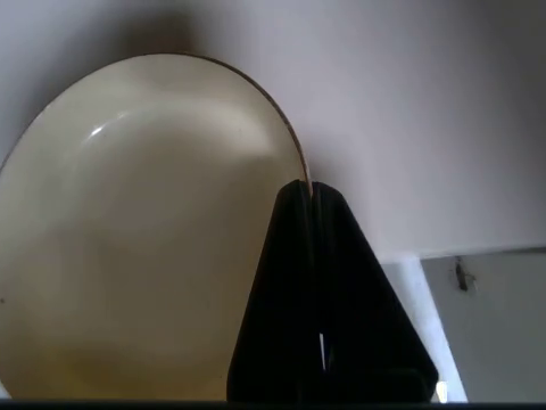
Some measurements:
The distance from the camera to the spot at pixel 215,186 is 6.5 inches.
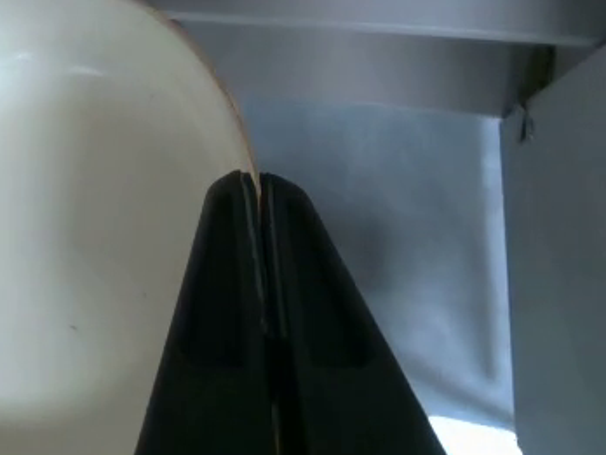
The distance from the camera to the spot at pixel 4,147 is 6.7 inches.
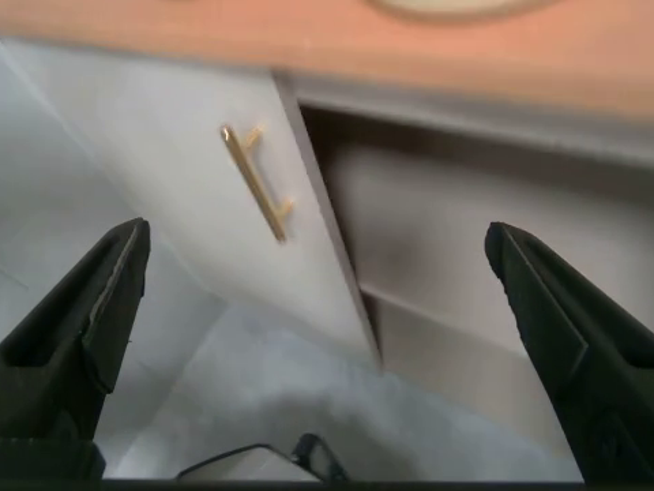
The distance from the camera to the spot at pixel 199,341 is 40.4 inches.
